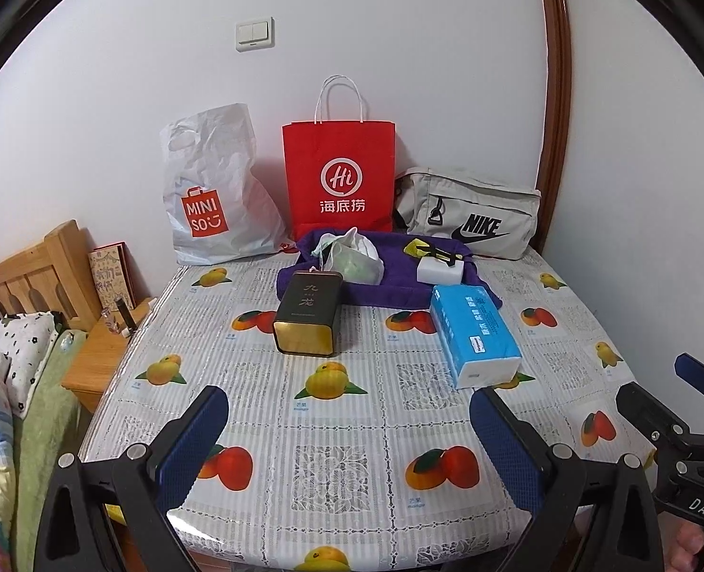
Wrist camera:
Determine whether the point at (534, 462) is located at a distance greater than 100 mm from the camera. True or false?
False
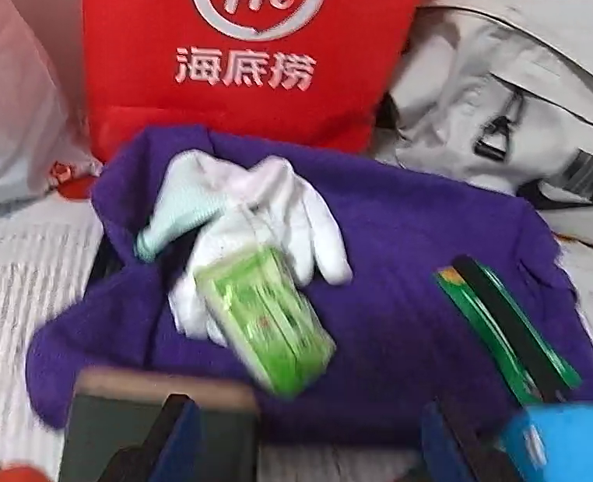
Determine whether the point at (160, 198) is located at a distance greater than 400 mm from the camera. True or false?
False
